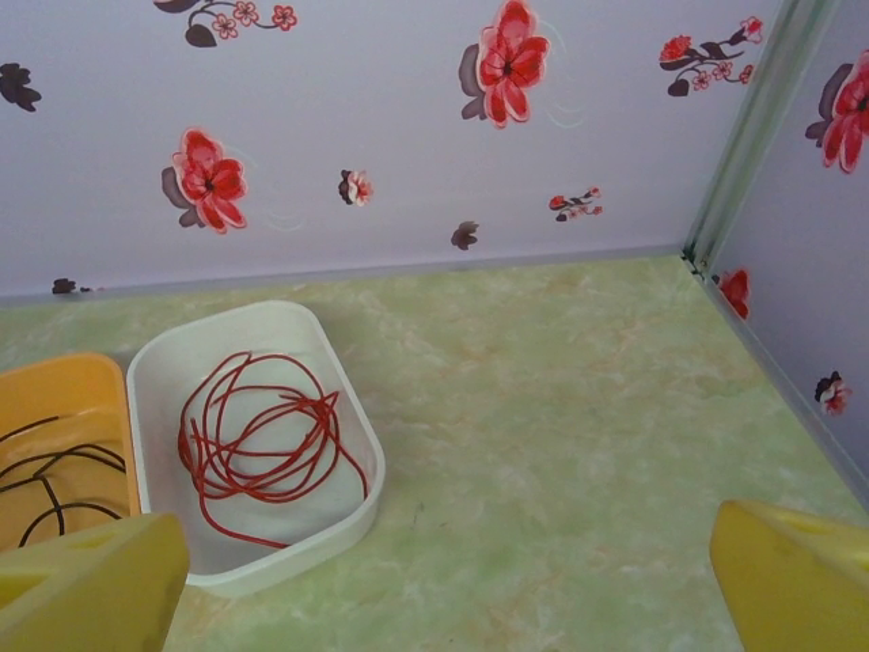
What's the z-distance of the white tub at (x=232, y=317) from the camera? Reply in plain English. About 489 mm.
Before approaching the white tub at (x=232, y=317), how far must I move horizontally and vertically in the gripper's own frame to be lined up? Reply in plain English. It's 193 mm left and 125 mm down in the gripper's frame.
